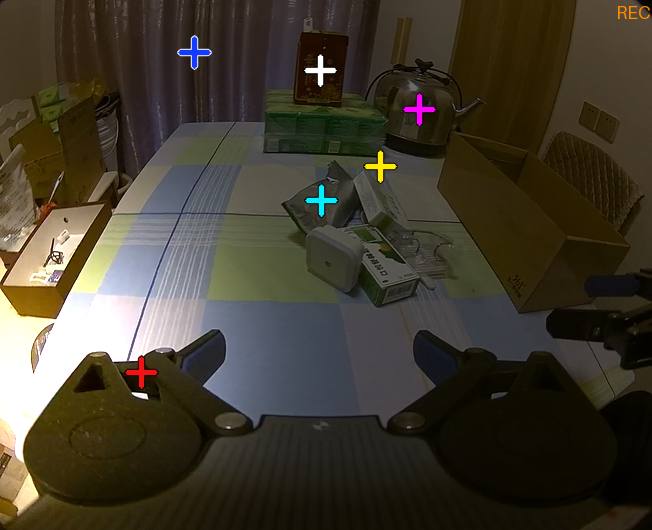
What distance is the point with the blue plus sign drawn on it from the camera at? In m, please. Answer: 1.159 meters.
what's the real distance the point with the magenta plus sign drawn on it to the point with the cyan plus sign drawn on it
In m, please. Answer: 0.456 meters.
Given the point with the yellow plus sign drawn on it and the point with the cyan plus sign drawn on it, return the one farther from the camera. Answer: The point with the yellow plus sign drawn on it.
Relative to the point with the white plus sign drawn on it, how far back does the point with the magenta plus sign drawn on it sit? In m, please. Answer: 0.102 meters.
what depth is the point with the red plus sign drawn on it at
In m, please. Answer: 0.080 meters.
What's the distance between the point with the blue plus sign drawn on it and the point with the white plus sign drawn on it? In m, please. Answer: 1.078 meters.
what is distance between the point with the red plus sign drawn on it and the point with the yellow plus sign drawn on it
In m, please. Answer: 0.627 meters.
